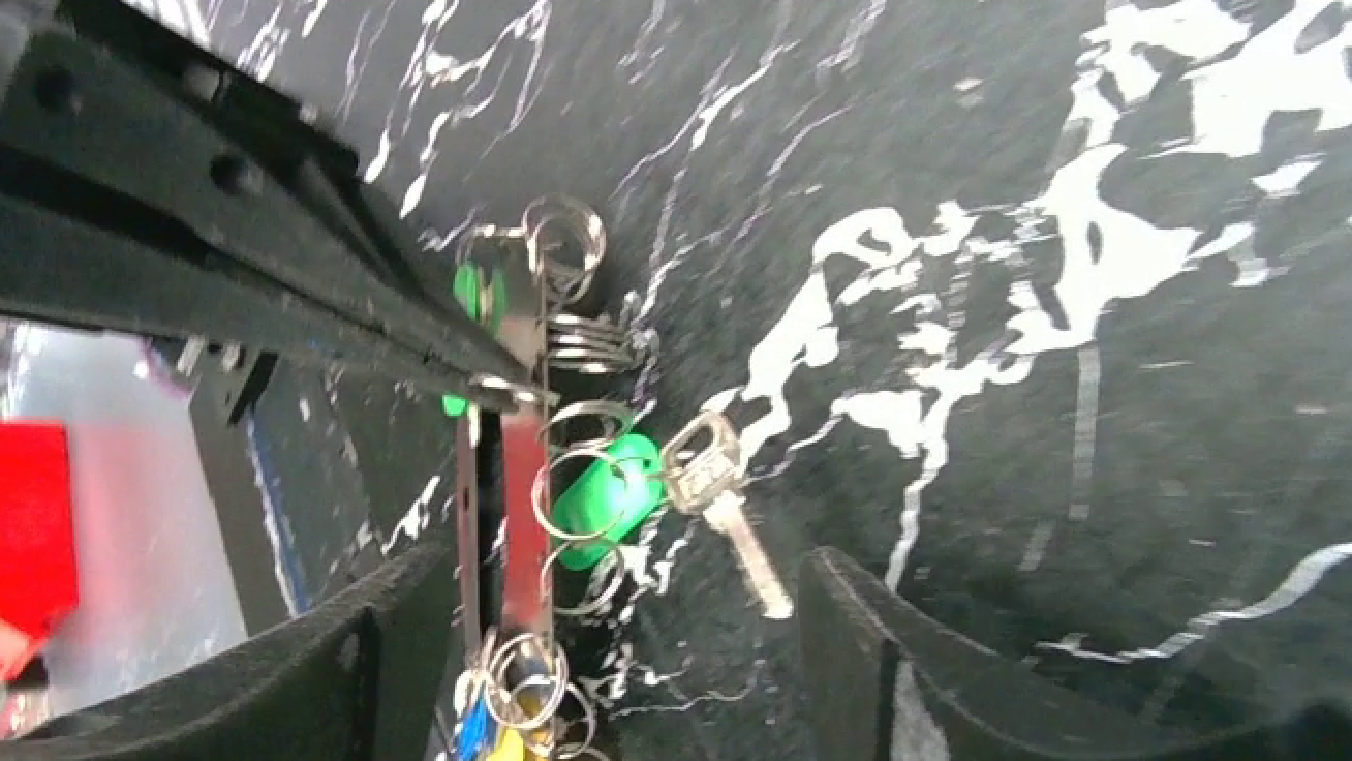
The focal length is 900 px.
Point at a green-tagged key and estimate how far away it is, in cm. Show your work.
Position in the image: (608, 501)
Opposite edges: (582, 478), (633, 529)
Span in pixels = sqrt((633 - 582)**2 + (529 - 478)**2) = 72 px
Actual span ~ 2.0 cm
Distance = focal length * actual span / span in pixels = 900 * 2.0 / 72 = 25.0 cm
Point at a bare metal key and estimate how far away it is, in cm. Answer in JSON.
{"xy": [705, 478], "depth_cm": 21.9}
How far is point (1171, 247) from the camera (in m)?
0.149
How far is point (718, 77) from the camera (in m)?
0.222
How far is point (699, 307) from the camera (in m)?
0.224
